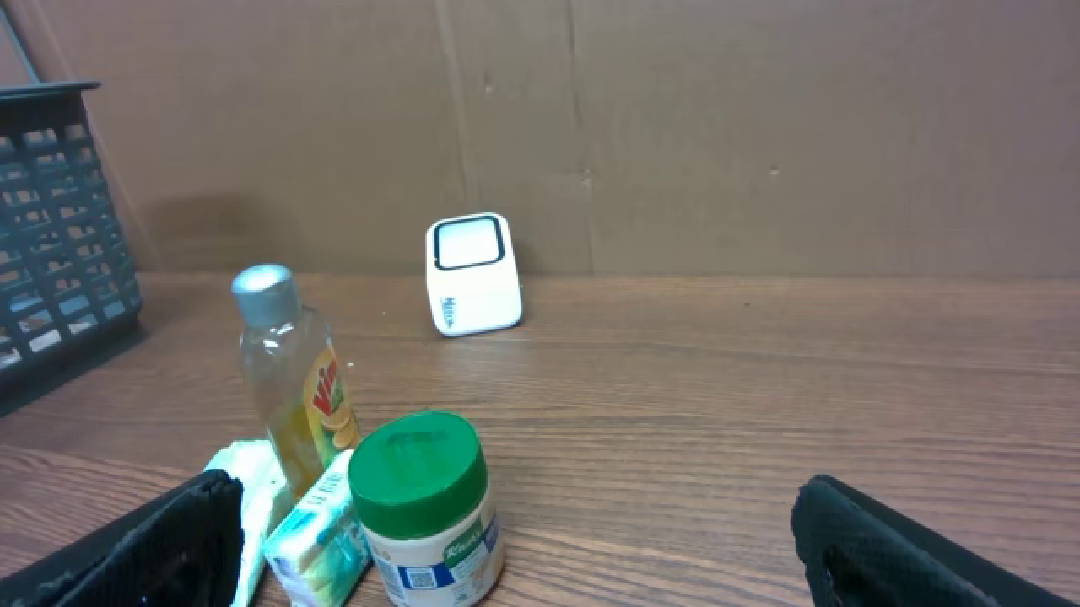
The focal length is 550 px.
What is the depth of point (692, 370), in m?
0.452
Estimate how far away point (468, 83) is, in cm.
60.4
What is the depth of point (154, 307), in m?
0.743
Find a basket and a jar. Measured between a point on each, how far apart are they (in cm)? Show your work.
Basket: at (70, 289), depth ≈ 55.3 cm
Jar: at (417, 466), depth ≈ 26.3 cm
Gap in the image plane ≈ 42.8 cm
Depth gap = 55.3 - 26.3 = 29.0 cm
Distance = sqrt(gap in the image plane^2 + depth gap^2) = sqrt(42.8^2 + 29.0^2) = 51.7 cm
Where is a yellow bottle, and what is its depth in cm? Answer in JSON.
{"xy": [294, 380], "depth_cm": 30.7}
